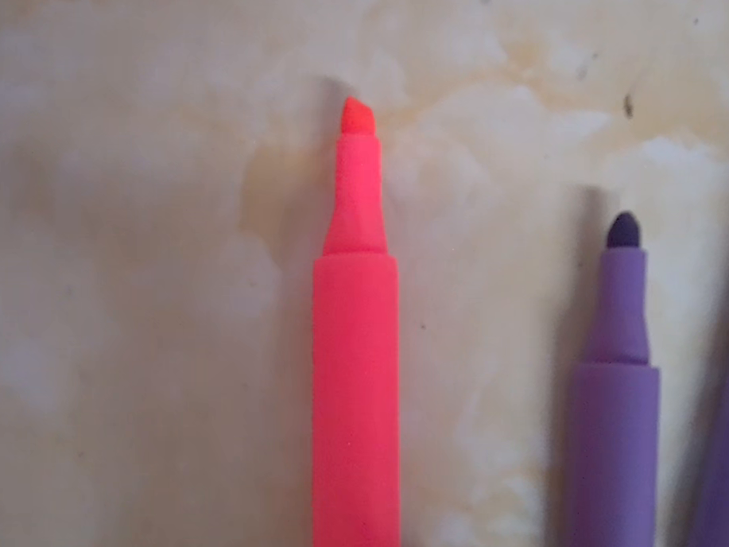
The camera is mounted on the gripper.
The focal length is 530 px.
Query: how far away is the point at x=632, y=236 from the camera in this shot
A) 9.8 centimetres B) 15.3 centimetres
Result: A)
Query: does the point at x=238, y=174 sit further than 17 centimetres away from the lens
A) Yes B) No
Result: B)
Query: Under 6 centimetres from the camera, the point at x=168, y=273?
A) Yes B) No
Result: B)
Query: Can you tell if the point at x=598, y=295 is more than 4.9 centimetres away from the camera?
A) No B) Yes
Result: B)
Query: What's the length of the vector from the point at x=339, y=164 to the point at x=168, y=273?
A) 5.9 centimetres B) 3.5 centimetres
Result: B)
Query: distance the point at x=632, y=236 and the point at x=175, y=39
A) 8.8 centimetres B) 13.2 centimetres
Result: A)
